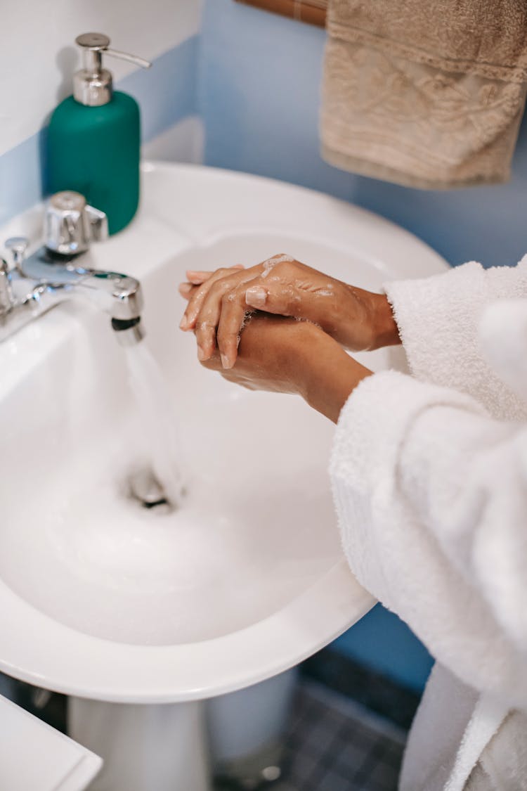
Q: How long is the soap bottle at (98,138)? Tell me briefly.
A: About 172 mm.
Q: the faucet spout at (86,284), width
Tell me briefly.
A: Close to 25 mm.
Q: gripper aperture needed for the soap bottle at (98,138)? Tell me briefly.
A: Around 78 mm across.
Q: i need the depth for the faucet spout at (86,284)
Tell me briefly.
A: 1023 mm or so.
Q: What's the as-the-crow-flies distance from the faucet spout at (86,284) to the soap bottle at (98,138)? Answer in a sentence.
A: The distance is about 135 mm.
